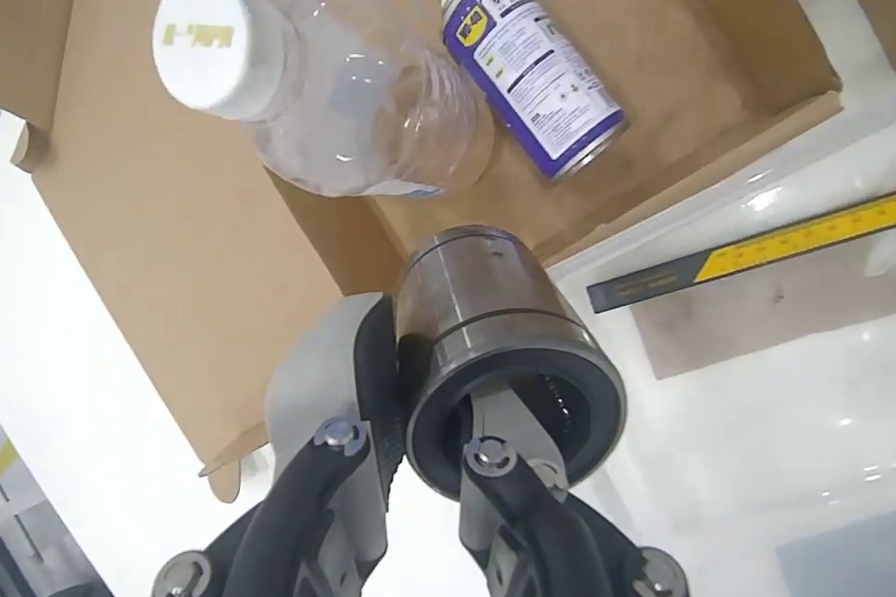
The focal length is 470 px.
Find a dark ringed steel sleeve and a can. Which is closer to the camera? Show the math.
Dark ringed steel sleeve: pixel (482, 305), depth ≈ 11.9 cm
Can: pixel (533, 77), depth ≈ 20.0 cm
Comparison: 11.9 < 20.0
Closer: dark ringed steel sleeve
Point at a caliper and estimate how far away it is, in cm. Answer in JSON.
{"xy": [823, 230], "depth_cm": 20.4}
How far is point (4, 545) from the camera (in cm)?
249.2
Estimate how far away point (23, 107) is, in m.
0.343
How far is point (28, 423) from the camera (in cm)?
53.5
